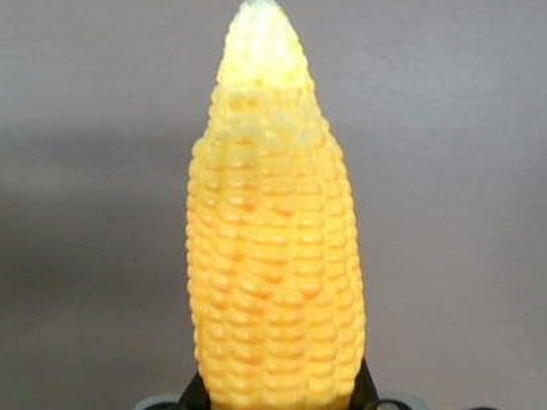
[INFO] closest between pixel [205, 85] and pixel [291, 340]: Pixel [291, 340]
[INFO] camera depth of the corn @ [272, 256]: 0.117 m
[INFO] range pixel [421, 197] to the corn @ [272, 256]: 0.315 m
